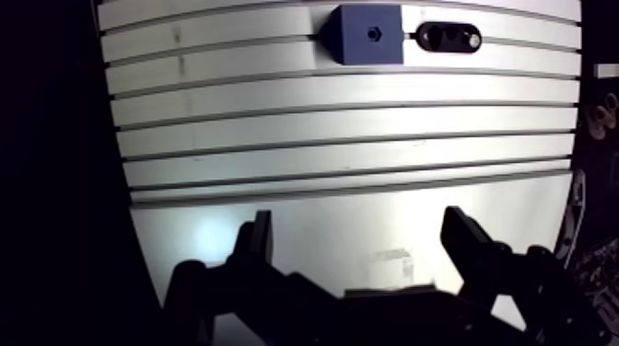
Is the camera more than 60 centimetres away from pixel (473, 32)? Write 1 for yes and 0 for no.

0

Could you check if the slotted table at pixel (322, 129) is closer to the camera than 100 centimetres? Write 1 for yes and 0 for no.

1

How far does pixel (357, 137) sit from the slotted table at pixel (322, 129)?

roughly 5.3 centimetres

